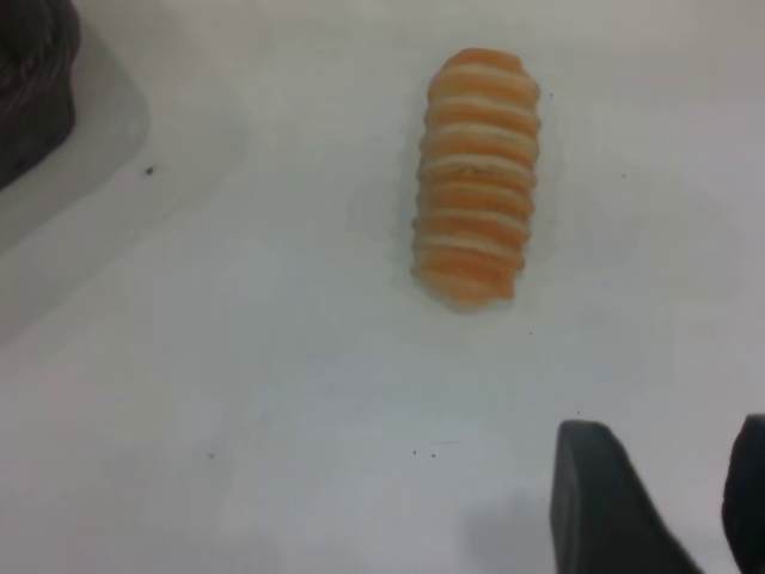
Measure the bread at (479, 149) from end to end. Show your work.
True size ≈ 14.5 cm
Opposite edges: (465, 307), (488, 50)
Size in pixels = √((488 − 465)² + (307 − 50)²) = 258 px
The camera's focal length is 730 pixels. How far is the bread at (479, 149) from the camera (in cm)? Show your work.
Depth = focal length × true size / size in pixels = 730 × 14.5 / 258 = 41.0 cm
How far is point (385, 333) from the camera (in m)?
0.40
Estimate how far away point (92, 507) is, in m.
0.38
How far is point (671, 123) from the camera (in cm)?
42.2
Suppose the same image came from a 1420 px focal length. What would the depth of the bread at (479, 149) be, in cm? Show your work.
Depth = focal length × true size / size in pixels = 1420 × 14.5 / 258 = 79.8 cm
